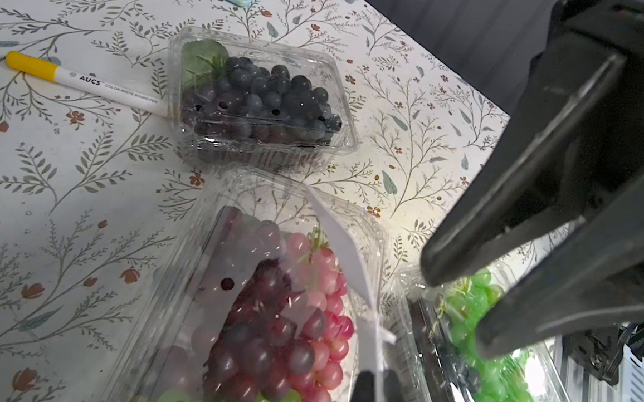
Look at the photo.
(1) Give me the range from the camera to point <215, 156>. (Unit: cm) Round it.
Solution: About 35 cm from the camera.
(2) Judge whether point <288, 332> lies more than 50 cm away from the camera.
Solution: nope
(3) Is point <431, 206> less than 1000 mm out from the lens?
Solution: yep
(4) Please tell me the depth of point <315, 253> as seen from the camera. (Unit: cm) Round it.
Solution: 31 cm or so.
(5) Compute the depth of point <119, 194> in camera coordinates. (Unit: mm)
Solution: Somewhere near 341 mm.
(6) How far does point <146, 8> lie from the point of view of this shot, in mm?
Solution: Roughly 466 mm from the viewpoint.
